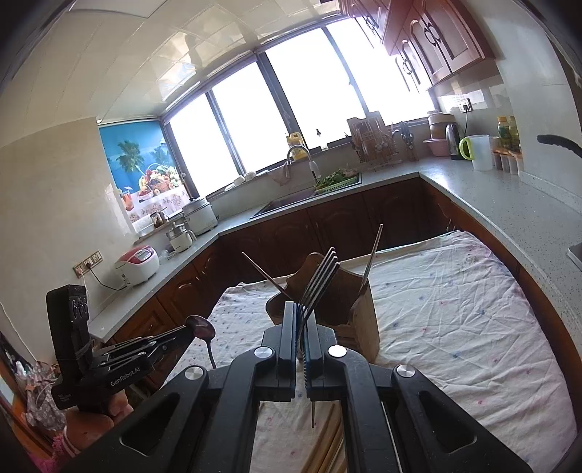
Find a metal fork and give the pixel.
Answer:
(319,275)

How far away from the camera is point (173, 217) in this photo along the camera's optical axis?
6.554 feet

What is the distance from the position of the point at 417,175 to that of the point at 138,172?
229.9 centimetres

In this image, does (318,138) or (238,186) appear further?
(238,186)

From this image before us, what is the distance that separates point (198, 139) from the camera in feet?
6.787

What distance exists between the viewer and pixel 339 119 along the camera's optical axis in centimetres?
166.6

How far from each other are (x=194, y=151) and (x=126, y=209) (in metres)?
1.089

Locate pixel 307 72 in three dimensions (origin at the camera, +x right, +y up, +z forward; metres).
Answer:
(0.109, 1.573, 1.537)

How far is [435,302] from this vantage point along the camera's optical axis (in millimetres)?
359

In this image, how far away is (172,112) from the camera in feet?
6.287

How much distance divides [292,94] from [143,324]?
6.809 feet

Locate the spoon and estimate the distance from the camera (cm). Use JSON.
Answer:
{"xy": [202, 328], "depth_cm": 21.3}

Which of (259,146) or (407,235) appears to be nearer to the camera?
(407,235)

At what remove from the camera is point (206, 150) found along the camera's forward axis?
210.7 cm

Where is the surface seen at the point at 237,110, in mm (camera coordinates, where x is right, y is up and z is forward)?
(-576, 1381, 1854)

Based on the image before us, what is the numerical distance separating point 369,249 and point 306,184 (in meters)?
0.795

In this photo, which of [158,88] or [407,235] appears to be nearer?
[407,235]

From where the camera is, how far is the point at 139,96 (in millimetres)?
1329

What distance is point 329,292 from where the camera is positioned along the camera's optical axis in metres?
0.326

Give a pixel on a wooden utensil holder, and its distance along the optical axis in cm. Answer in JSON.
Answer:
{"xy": [358, 313], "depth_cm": 26.2}
